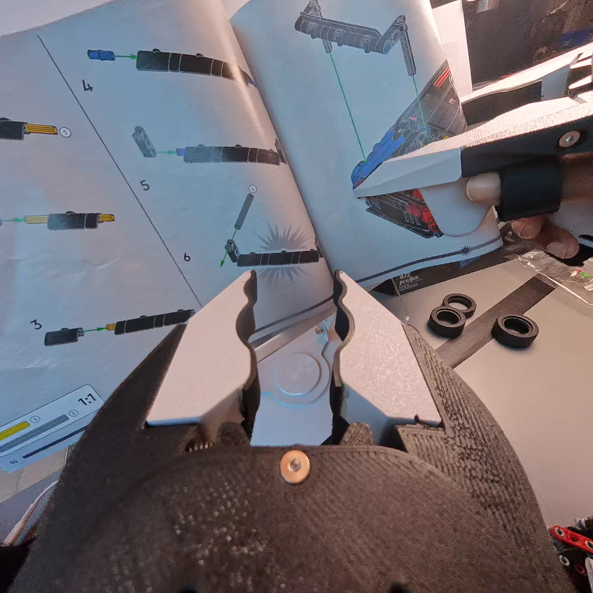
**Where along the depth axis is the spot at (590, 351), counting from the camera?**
approximately 297 millimetres

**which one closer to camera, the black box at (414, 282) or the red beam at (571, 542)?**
the red beam

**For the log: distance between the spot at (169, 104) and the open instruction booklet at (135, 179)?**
approximately 44 millimetres

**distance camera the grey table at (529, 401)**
approximately 271 millimetres

